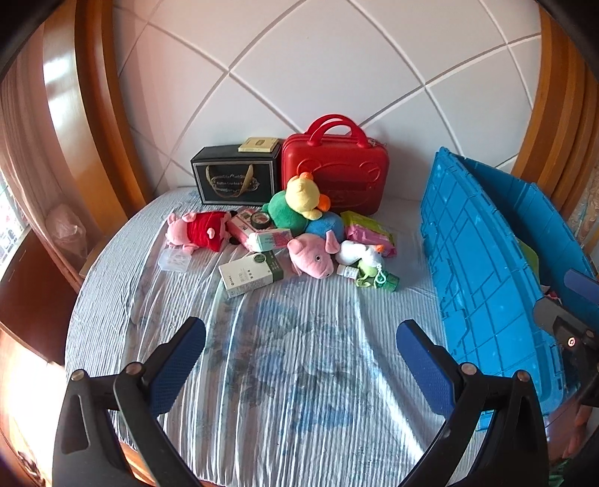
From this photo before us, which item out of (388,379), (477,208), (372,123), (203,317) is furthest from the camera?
(372,123)

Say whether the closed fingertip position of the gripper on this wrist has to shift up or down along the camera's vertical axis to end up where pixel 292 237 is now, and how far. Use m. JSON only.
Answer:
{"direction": "up", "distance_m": 0.075}

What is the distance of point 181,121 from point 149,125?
156 mm

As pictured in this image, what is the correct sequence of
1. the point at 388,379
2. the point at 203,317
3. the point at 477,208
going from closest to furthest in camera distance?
the point at 477,208 → the point at 388,379 → the point at 203,317

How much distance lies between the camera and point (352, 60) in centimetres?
46.4

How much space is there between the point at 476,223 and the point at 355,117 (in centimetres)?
48.5

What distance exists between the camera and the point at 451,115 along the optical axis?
20.38 inches

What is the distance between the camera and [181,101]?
0.582m

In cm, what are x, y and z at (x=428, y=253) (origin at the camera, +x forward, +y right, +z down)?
(53.0, 33.4, -0.3)

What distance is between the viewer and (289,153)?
545 millimetres

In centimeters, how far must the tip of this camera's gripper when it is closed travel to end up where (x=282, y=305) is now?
38.2

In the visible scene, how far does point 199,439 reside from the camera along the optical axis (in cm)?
29.8

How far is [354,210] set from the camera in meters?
0.657

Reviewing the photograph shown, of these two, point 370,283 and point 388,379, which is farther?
point 370,283

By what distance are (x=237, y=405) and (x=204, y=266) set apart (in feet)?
1.171

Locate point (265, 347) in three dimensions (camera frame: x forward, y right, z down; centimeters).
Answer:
(43.6, -6.6, 18.8)

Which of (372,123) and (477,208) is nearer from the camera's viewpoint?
(477,208)

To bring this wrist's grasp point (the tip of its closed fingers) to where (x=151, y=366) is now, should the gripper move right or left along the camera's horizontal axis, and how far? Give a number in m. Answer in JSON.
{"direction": "left", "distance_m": 0.055}

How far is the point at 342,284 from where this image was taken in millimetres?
540

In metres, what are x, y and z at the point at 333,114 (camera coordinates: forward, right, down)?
(0.602, 0.103, -0.423)

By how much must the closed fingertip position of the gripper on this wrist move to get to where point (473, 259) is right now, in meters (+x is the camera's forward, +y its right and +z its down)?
(0.180, 0.297, -0.026)

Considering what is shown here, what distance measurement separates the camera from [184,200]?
2.533ft

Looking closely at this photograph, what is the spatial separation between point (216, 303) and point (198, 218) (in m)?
0.232

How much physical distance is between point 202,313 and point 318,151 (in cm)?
47.6

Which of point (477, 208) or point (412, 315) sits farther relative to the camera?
point (412, 315)

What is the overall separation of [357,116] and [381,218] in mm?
333

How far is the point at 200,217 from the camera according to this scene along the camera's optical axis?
57.3cm
